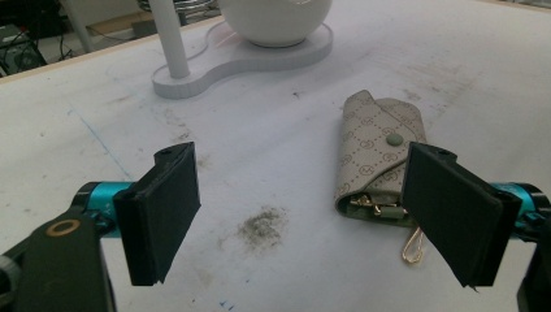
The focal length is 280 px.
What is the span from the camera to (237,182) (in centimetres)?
20.0

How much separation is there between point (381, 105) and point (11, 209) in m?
0.271

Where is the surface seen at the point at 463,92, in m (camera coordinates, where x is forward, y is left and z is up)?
(0.288, -0.193, 0.065)

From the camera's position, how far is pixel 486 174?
7.99 inches

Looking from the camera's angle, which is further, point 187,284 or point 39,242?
point 187,284

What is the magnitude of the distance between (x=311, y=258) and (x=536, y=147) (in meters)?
0.210

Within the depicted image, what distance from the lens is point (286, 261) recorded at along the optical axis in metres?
0.156

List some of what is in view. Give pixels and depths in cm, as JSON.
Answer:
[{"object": "beige key pouch", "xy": [378, 151], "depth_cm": 18.0}]

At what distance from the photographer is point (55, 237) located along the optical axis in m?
0.060

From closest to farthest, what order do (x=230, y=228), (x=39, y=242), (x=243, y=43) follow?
(x=39, y=242)
(x=230, y=228)
(x=243, y=43)

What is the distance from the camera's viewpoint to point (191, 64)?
0.315 m

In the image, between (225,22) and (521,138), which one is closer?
(521,138)

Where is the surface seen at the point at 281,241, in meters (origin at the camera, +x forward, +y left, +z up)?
(0.166, -0.003, -0.050)

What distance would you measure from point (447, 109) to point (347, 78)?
104mm

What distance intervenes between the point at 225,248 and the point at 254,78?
205 mm

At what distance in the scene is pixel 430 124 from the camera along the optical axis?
248 mm

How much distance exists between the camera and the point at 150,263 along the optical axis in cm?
7.1

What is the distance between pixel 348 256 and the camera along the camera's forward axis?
0.158 metres
